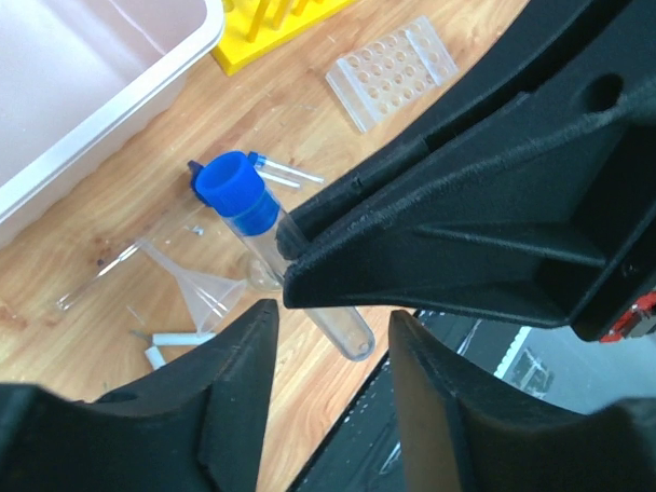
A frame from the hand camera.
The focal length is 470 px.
Give me the depth of the spot at (79, 135). [cm] Leave out the unit. -> 28.0
is the desk at (299, 110) nearer to camera compared to the spot at (636, 224) -> no
the spot at (22, 331) vs the spot at (294, 205), which is further away -> spot at (294, 205)
Measure how much further back the spot at (288, 467) is relative to the spot at (400, 319). [cm] Leave out the unit. -> 31.0
Along the viewing direction, how far away is the spot at (269, 144) (cm)? Leave out the unit. -> 47.8
How far apart are the spot at (636, 224) and the desk at (299, 110) in real space, point to point (cm)? Leave out the unit. -> 42.7
